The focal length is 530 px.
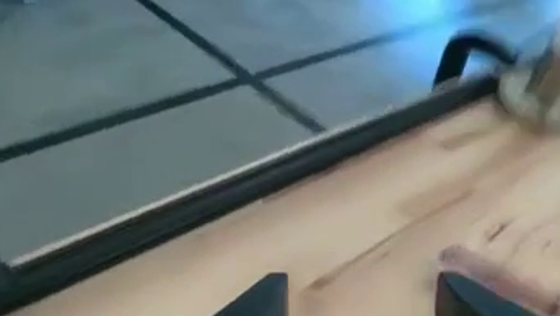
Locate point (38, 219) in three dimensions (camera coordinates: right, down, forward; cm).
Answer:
(-71.6, 18.5, 160.8)

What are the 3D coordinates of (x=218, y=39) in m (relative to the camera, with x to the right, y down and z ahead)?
(-0.295, -0.574, 2.697)

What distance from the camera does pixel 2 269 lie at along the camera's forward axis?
13.34 inches

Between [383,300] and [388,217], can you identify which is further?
[388,217]

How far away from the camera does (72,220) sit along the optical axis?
63.52 inches

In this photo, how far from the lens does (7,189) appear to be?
1701mm

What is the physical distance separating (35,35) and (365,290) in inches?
100.07

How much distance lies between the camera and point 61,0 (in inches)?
112.60

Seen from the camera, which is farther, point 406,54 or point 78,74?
point 406,54

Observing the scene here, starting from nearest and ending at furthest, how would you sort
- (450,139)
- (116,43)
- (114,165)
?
(450,139) < (114,165) < (116,43)

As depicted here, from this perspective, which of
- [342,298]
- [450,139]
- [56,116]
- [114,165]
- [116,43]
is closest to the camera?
[342,298]

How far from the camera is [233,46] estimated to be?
2.648 m

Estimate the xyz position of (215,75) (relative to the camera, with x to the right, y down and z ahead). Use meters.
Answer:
(-0.279, -0.357, 2.407)

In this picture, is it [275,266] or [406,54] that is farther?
[406,54]

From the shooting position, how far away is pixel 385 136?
0.530 meters

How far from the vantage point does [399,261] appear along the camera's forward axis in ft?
1.317

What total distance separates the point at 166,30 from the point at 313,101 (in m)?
0.902

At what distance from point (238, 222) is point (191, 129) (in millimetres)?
1670

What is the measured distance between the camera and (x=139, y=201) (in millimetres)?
1707

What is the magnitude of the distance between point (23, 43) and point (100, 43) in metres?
0.318

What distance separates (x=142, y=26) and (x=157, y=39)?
0.159 metres

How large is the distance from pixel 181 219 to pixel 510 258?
0.265 m

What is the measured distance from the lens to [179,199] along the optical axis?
41.7cm
